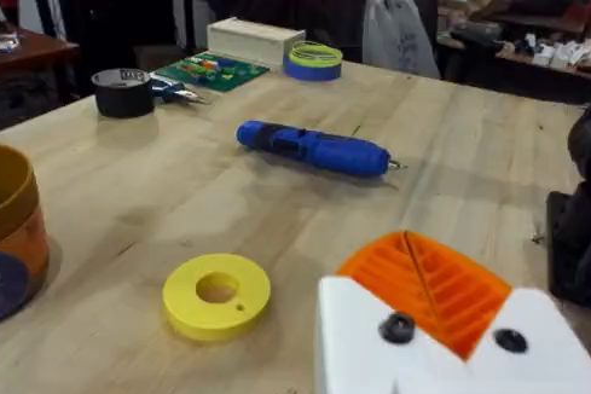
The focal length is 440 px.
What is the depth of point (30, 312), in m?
0.35
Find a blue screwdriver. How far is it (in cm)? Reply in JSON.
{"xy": [352, 156], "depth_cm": 54.4}
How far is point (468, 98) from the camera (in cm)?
84.7
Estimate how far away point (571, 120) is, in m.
0.80
